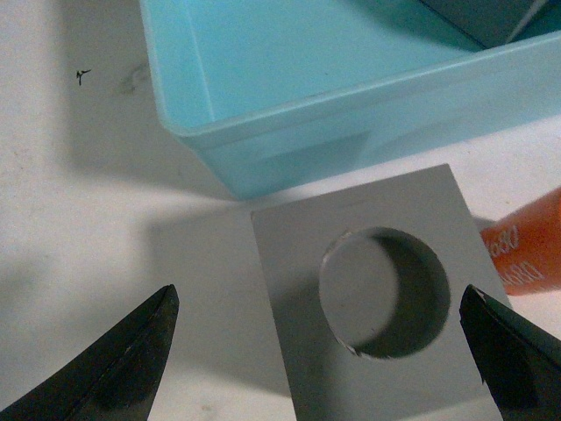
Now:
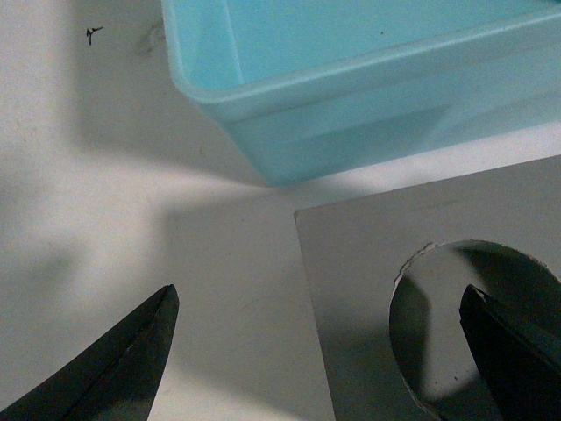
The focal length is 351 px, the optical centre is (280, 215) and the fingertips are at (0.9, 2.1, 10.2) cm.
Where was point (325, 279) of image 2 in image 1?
[273, 260]
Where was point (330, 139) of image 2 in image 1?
[279, 160]
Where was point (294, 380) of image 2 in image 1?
[260, 359]
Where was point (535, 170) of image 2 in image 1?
[425, 175]
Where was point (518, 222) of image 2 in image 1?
[409, 213]
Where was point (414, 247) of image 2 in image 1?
[335, 234]
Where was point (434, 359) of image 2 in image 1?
[356, 316]
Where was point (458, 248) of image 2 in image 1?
[370, 234]
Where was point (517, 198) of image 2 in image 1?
[410, 196]
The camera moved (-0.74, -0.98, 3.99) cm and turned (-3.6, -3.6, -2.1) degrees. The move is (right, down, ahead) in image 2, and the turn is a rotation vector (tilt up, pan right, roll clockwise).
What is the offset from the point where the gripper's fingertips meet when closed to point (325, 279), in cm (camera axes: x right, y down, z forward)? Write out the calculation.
Match in image 1: (273, 260)
Lens distortion: small
Corrected for the turn = (273, 260) rotated by (3.6, 3.6, 2.1) degrees = (294, 238)
Disparity in y = 238 − 279 = -41 px
Pixels from centre = 238 − 215 = 23 px
Depth = (focal length × move down − pixels from centre × move ahead) ÷ disparity = (351 × (-0.98) − 23 × 3.99) ÷ (-41) = (-343.98 − 91.77) ÷ (-41) = -435.75 ÷ (-41) = 10.6 cm
Right of the camera = (x − centre x) × depth ÷ focal length = (325 − 280) × 10.6 ÷ 351 = 1.4 cm
Down from the camera = (y − centre y) × depth ÷ focal length = (279 − 215) × 10.6 ÷ 351 = 1.9 cm
From the fingertips = (right, down, depth) − fingertips = (1.4, 1.9, 10.6) − (0.9, 2.1, 10.2) = (0.5, -0.2, 0.4) cm
Between the fingers? yes
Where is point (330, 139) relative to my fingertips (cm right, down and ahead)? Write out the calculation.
Match in image 1: (279, 160)
Lens distortion: small
Corrected for the turn = (279, 160) rotated by (3.6, 3.6, 2.1) degrees = (304, 137)
Disparity in x = 304 − 330 = -26 px
Pixels from centre = 304 − 280 = 24 px
Depth = (focal length × move right − pixels from centre × move ahead) ÷ disparity = (351 × (-0.74) − 24 × 3.99) ÷ (-26) = (-259.74 − 95.76) ÷ (-26) = -355.5 ÷ (-26) = 13.7 cm
Right of the camera = (x − centre x) × depth ÷ focal length = (330 − 280) × 13.7 ÷ 351 = 2.0 cm
Down from the camera = (y − centre y) × depth ÷ focal length = (139 − 215) × 13.7 ÷ 351 = -3.0 cm
From the fingertips = (right, down, depth) − fingertips = (2.0, -3.0, 13.7) − (0.9, 2.1, 10.2) = (1.1, -5.1, 3.5) cm
Between the fingers? no
